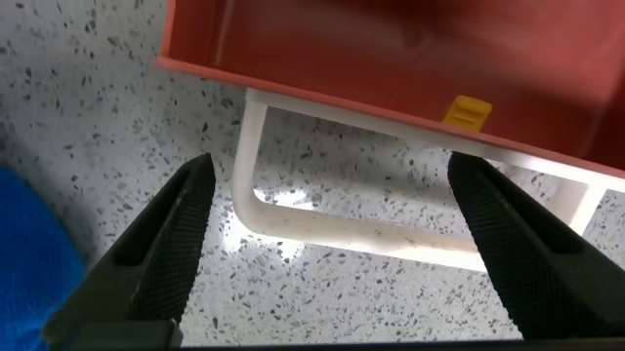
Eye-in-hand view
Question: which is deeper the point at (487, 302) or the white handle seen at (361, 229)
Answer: the point at (487, 302)

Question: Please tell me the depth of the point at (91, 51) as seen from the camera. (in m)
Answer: about 0.131 metres

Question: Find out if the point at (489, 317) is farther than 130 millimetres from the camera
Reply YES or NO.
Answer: YES

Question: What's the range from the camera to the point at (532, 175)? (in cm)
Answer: about 17.5 centimetres

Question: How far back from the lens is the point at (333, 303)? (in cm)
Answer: about 18.3 centimetres

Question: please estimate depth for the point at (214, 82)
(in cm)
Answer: about 14.0 centimetres

